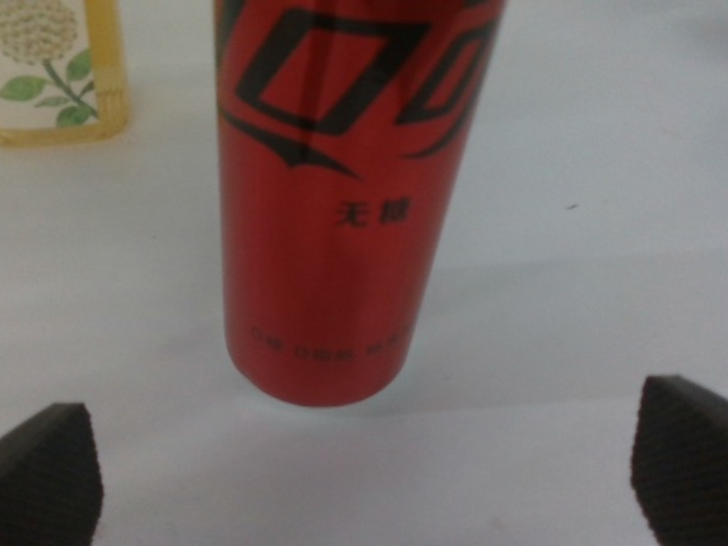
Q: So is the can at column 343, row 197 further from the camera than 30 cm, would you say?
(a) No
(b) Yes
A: (a)
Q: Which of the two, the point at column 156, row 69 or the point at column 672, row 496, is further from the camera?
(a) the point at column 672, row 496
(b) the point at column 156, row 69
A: (b)
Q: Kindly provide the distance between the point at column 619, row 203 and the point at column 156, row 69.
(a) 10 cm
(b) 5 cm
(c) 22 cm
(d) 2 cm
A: (c)
